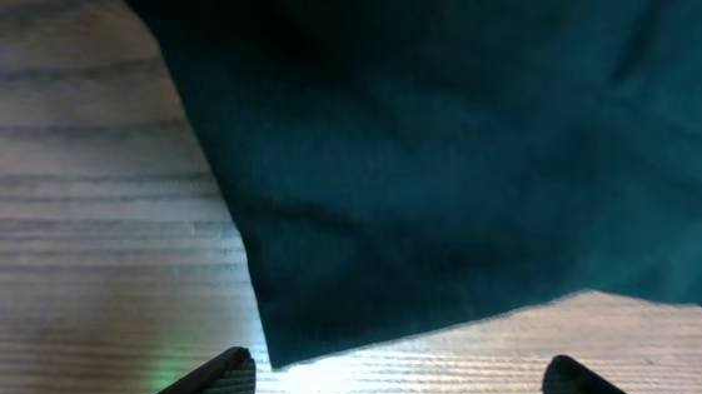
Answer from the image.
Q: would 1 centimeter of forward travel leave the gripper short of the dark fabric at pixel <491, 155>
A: yes
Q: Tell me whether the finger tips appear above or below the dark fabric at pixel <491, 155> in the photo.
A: In the photo, the finger tips are below the dark fabric at pixel <491, 155>.
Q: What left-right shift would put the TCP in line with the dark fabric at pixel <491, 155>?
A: 0.02 meters to the right, approximately.
